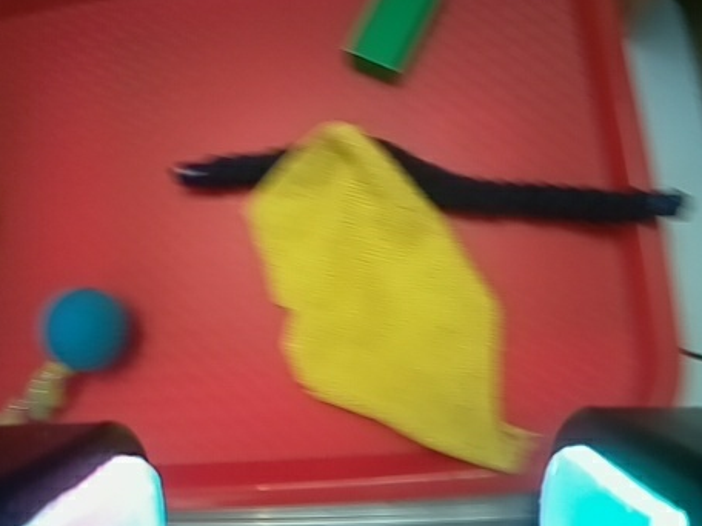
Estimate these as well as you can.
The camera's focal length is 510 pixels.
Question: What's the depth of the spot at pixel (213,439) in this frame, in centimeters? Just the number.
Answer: 30

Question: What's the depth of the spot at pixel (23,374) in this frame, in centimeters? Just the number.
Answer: 31

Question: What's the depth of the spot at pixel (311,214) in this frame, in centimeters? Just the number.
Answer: 31

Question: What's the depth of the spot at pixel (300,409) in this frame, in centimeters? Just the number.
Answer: 30

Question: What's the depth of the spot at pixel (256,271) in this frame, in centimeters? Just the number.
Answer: 32

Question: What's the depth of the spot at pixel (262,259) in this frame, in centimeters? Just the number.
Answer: 32

